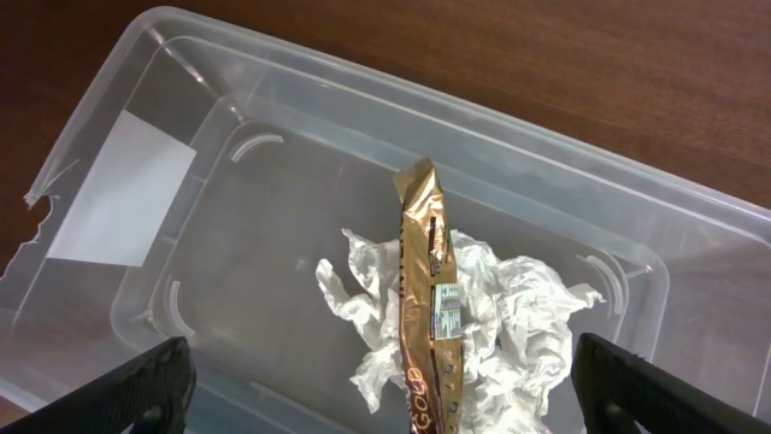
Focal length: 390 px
Along the camera's viewing axis, the white label at x=111, y=224 is 22 cm out.
The distance between the camera and the brown-and-gold wrapper comes out to 21 cm.
The longest visible dimension of the white label at x=111, y=224 is 8 cm.
The vector from the brown-and-gold wrapper at x=429, y=301 to the white label at x=111, y=224 has a length of 18 cm.
